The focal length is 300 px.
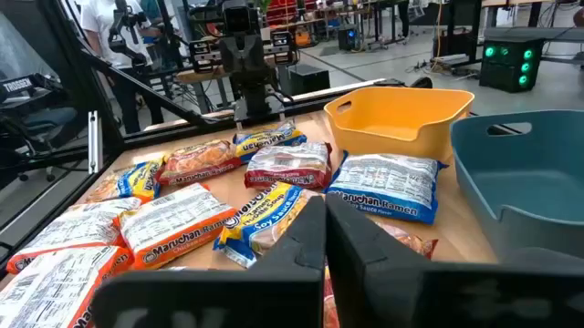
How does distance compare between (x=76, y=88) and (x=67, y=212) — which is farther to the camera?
(x=76, y=88)

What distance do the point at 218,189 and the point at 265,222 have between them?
17.6 cm

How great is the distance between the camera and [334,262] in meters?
0.085

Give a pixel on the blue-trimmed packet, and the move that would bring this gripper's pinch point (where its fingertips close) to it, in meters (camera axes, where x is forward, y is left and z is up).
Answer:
[388, 186], offset (0.238, -0.103, -0.007)

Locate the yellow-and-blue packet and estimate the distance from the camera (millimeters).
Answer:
(265,214), 340 millimeters

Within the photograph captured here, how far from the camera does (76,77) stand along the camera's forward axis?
624 millimetres

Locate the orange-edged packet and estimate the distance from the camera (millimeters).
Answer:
(173, 223), 346 millimeters

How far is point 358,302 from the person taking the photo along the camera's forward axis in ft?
0.218

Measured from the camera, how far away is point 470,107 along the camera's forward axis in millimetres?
427

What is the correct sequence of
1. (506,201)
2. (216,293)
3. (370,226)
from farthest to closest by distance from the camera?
1. (506,201)
2. (370,226)
3. (216,293)

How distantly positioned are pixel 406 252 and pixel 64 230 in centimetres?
44.1

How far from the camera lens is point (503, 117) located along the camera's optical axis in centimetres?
35.9

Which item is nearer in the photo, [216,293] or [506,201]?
[216,293]

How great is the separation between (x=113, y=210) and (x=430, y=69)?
404.0cm

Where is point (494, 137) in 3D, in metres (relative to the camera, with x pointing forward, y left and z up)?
(0.365, -0.251, 0.034)

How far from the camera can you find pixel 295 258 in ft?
0.210

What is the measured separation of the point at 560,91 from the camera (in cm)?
264.2

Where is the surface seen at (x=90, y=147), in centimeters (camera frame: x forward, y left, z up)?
(63.2, 43.2, 3.7)

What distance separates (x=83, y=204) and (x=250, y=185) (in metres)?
0.244

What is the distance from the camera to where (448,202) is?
0.353 m
